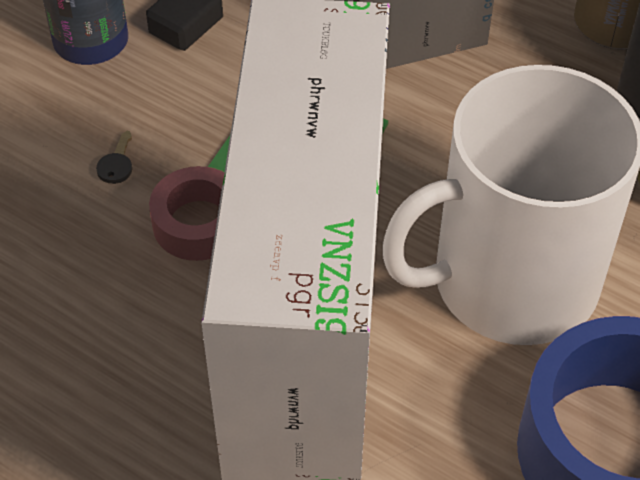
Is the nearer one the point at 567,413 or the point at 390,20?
the point at 567,413

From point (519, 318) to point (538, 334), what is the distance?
0.061 ft

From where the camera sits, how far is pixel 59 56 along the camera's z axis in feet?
2.61

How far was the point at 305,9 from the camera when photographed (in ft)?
1.76

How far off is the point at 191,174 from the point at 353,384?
0.27m

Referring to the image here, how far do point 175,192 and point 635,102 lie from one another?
0.27m

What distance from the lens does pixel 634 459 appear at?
2.073 ft

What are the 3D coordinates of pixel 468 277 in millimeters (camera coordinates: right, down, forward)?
(74, 19, 648)

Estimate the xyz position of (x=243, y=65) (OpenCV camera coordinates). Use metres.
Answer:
(-0.030, -0.070, 0.518)

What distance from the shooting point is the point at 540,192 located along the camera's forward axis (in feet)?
2.31

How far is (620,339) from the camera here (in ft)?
2.04

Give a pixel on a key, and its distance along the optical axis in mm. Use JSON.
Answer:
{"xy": [116, 163], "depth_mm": 740}

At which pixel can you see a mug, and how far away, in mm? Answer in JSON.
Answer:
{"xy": [515, 240], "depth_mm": 604}

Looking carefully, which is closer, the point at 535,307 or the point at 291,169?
the point at 291,169

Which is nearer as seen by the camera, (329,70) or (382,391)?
(329,70)

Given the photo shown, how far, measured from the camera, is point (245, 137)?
0.49 metres

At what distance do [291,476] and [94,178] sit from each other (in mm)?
270

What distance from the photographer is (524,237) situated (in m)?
0.60

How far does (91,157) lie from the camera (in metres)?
0.75
